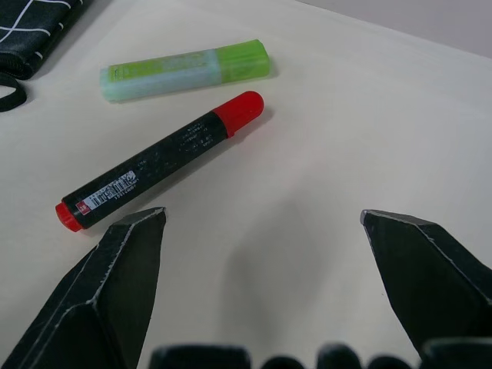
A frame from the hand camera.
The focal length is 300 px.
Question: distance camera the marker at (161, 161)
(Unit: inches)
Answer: About 6.3 in.

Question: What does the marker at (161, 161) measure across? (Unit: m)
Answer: About 0.018 m.

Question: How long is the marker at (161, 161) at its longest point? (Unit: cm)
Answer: About 12.9 cm.

